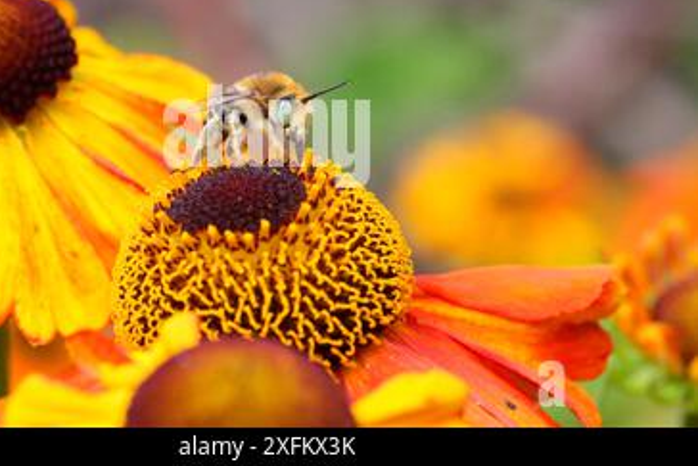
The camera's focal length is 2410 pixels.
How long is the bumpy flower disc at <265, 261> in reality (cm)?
about 2.1 centimetres
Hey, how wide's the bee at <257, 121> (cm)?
about 0.7 centimetres
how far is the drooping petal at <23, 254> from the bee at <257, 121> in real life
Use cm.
about 2.1 centimetres
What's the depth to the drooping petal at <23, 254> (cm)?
about 19.0 centimetres
